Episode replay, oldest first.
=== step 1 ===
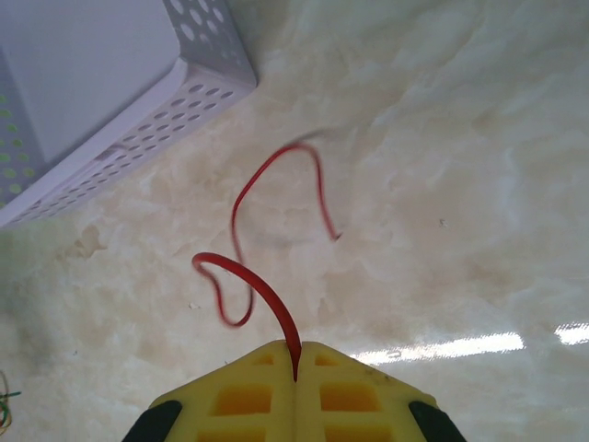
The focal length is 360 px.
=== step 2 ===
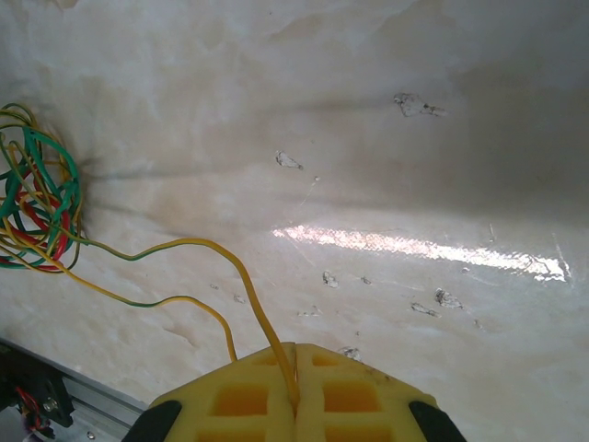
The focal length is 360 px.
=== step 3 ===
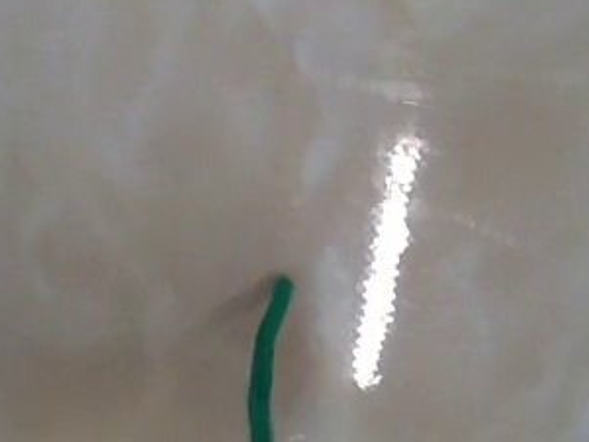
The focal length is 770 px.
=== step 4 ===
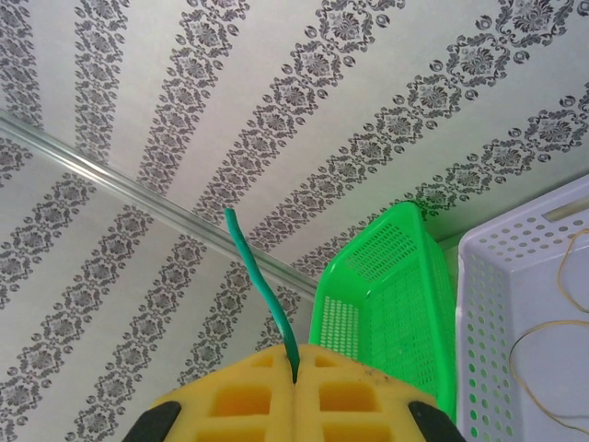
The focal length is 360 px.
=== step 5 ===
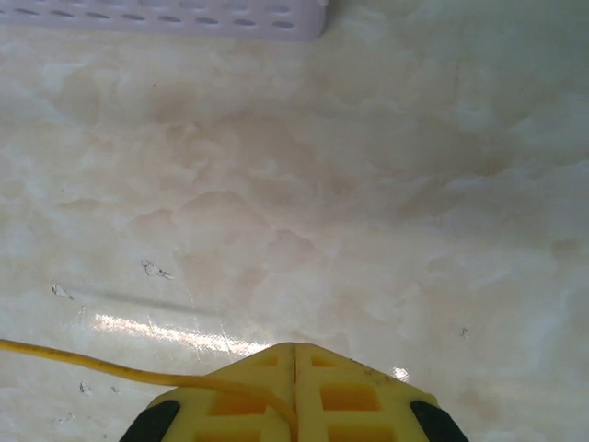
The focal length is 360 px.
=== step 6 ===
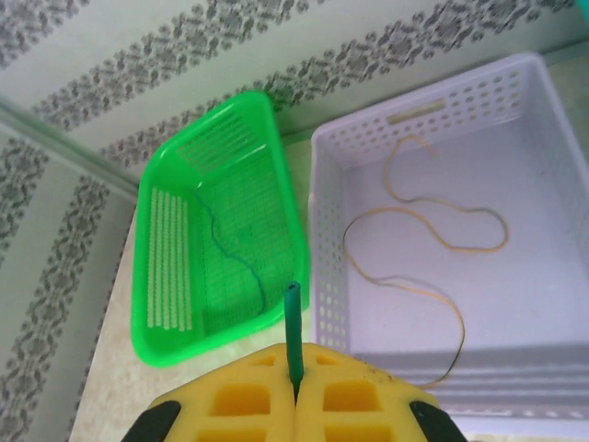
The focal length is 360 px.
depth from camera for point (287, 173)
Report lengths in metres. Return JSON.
{"value_m": 0.445}

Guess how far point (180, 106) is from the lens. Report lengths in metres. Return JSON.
{"value_m": 0.607}

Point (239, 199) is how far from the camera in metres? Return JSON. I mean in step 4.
{"value_m": 0.736}

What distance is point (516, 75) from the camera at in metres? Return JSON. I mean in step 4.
{"value_m": 0.383}

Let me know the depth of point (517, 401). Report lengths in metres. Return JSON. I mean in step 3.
{"value_m": 0.122}

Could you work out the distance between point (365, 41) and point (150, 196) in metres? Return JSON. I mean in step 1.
{"value_m": 0.200}

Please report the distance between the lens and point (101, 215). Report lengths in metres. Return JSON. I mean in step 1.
{"value_m": 0.325}

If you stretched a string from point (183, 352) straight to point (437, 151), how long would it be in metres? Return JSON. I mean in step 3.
{"value_m": 0.047}

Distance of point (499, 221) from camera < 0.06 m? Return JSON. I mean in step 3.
{"value": false}

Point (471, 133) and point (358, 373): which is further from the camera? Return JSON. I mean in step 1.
{"value": "point (471, 133)"}

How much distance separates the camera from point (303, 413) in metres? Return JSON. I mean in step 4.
{"value_m": 0.061}

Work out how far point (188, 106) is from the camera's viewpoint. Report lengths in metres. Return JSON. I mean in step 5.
{"value_m": 0.166}

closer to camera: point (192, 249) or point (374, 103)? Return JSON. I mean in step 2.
{"value": "point (374, 103)"}

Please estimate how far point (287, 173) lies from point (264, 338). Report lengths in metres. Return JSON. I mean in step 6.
{"value_m": 0.217}

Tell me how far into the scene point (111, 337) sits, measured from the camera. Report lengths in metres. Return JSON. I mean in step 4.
{"value_m": 0.694}

